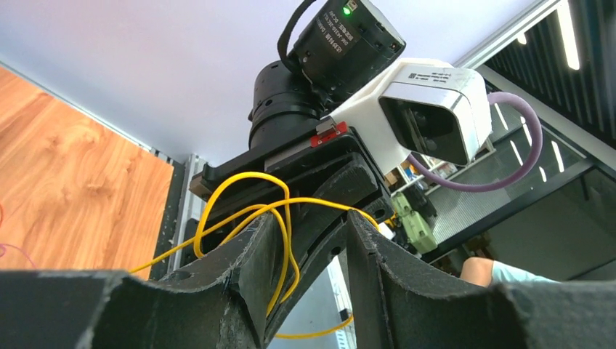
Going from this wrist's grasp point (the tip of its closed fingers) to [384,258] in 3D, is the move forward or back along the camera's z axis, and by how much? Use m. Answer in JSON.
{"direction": "back", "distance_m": 0.062}

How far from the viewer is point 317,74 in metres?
0.207

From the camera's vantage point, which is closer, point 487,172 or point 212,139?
point 212,139

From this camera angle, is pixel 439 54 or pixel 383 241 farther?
pixel 439 54

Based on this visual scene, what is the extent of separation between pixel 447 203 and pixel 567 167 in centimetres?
143.6

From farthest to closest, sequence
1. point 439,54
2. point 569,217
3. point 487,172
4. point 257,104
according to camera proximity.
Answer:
point 487,172
point 569,217
point 439,54
point 257,104

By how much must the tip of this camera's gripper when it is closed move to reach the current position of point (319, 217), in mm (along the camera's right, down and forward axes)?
(4, 2, 3)

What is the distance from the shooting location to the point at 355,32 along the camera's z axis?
18.9 cm

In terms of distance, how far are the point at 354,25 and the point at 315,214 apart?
0.385ft

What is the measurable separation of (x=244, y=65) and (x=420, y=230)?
12.751 ft

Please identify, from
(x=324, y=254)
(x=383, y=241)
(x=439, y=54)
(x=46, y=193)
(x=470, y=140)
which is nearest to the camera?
(x=383, y=241)

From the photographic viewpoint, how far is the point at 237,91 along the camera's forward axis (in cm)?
70.8

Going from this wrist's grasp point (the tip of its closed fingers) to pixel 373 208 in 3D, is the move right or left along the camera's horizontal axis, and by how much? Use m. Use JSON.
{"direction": "right", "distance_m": 0.033}

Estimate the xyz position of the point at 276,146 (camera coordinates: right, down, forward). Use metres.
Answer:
(-0.019, -0.016, 0.164)

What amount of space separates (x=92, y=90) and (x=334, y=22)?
65.8cm

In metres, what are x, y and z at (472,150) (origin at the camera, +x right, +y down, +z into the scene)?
(0.075, -0.013, 0.147)

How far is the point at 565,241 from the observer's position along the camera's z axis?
11.370 ft

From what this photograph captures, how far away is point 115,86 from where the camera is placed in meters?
0.648

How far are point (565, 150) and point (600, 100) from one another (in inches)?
29.74

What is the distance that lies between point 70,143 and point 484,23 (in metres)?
0.868

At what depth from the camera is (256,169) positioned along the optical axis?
170 mm

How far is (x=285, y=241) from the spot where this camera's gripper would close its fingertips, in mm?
18

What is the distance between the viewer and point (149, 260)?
51.6 centimetres

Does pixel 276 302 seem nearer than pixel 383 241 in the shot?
No

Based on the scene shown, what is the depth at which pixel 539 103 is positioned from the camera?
416.9 cm

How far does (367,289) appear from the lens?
9.0 cm

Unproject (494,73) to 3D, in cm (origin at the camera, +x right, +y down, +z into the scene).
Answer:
(272.3, -156.2, 469.5)
